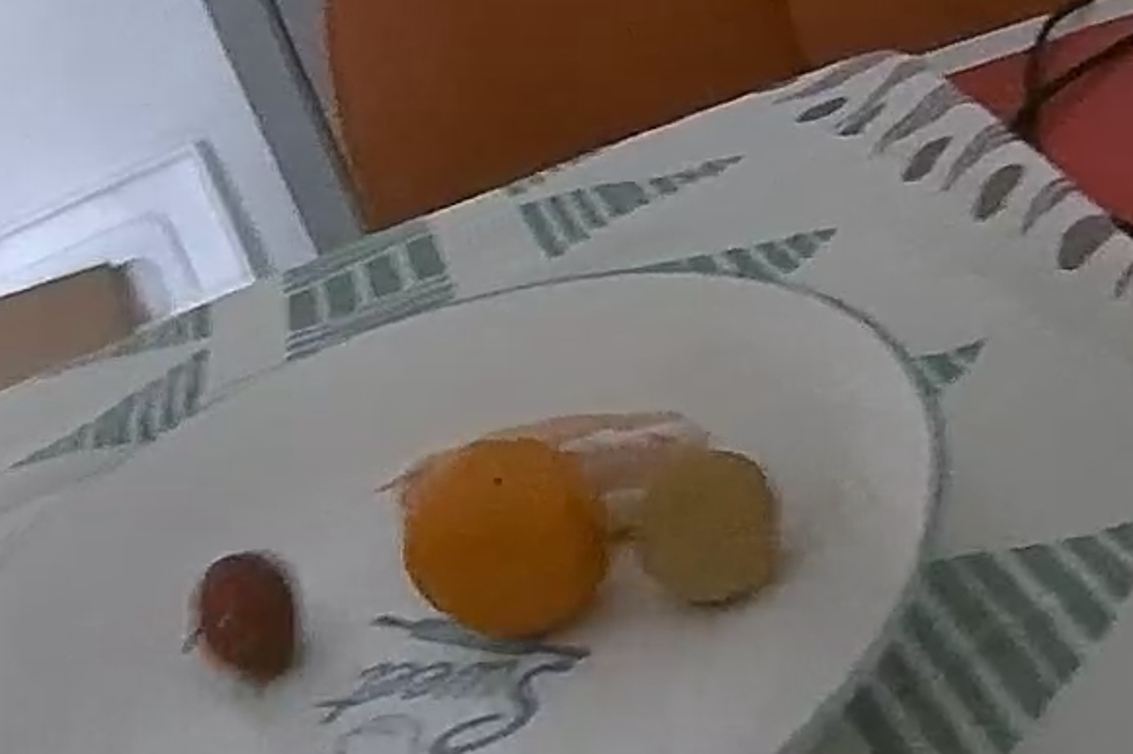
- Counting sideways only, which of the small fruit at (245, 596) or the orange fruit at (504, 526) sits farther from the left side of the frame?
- The orange fruit
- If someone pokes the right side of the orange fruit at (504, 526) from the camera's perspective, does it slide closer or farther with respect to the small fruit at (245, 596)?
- Closer
